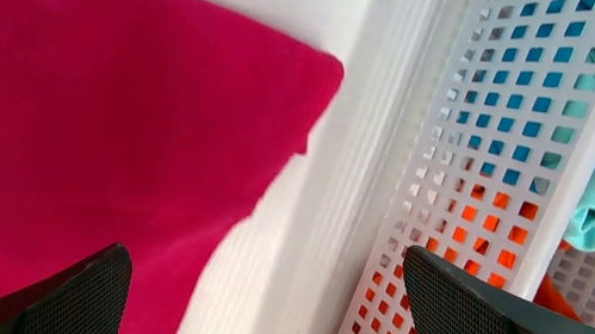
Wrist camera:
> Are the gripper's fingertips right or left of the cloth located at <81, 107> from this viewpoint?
right
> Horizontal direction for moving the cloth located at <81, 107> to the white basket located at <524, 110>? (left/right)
right
